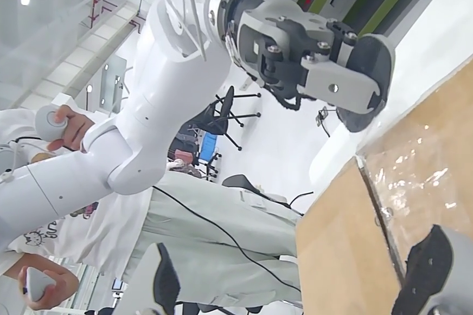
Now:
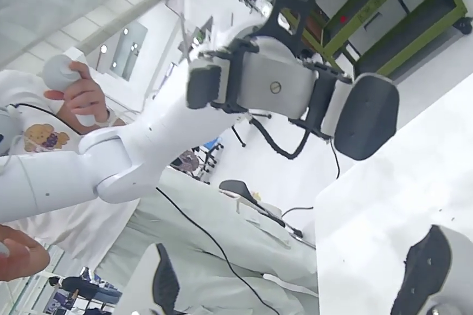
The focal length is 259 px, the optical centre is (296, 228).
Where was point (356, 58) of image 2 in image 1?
hidden
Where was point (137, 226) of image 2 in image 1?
[152, 228]
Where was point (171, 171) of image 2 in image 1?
[173, 173]
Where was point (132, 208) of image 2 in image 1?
[144, 212]
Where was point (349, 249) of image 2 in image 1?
hidden
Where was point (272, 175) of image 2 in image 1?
[272, 171]
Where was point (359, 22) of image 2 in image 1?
out of view
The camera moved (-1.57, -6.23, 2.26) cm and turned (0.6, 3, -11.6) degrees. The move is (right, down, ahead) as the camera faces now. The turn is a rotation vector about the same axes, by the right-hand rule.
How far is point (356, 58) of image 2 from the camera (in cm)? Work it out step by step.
Same point in image 1: hidden, so can't triangulate
Depth by eye: about 162.0 cm
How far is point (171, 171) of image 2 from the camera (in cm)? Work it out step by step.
Same point in image 1: (173, 173)
Lens distortion: small
Without the rotation = (173, 173) rotated by (-0.6, -3, 11.6) degrees = (170, 149)
Shift in y = 149 - 171 = -22 px
Pixels from centre = 149 - 228 = -79 px
Depth = (focal length * move down - pixels from centre * move ahead) / shift = (259 * (-6.23) - (-79) * 2.26) / (-22) = (-1613.57 - (-178.54)) / (-22) = -1435.03 / (-22) = 65.2 cm
